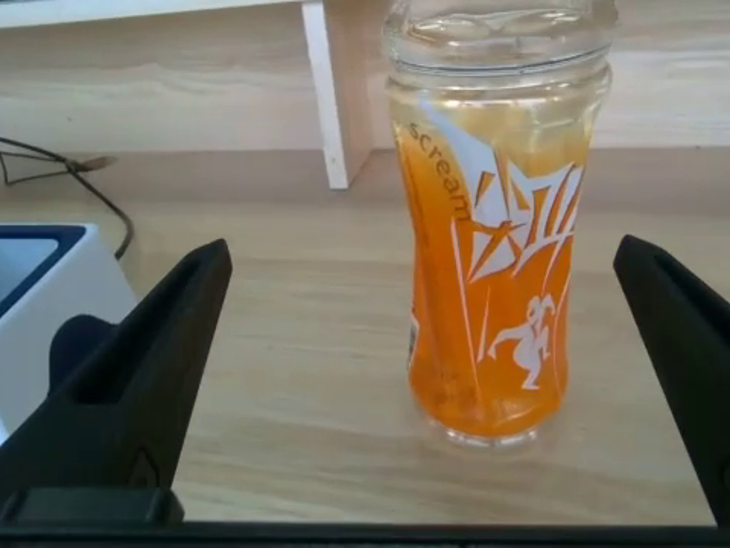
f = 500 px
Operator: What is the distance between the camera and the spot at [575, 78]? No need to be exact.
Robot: 128 mm
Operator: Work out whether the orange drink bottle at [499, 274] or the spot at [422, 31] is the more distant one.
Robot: the orange drink bottle at [499, 274]
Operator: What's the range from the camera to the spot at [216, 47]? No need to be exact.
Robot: 542 mm
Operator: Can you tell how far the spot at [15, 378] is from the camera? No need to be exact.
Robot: 248 mm
